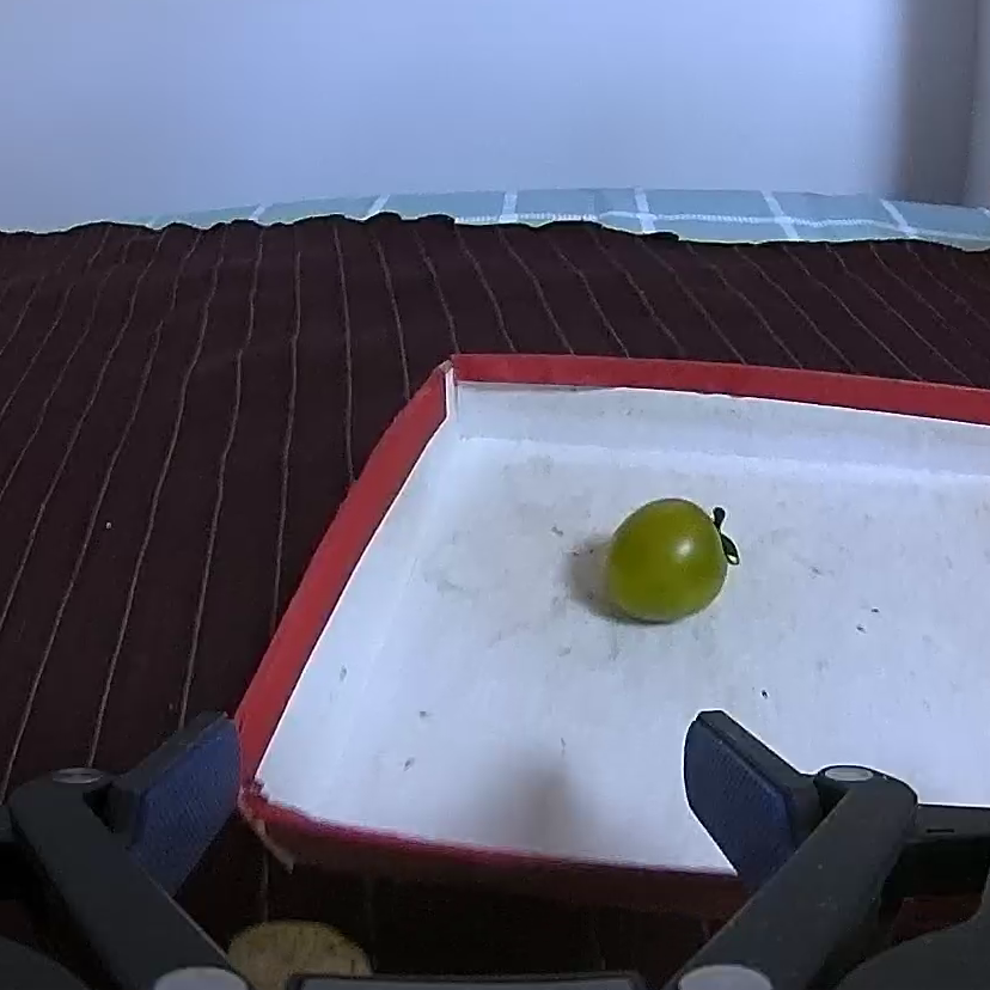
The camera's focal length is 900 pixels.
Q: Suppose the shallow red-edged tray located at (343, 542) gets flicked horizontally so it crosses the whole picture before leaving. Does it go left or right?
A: right
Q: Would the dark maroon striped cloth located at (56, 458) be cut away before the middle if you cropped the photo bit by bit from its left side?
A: yes
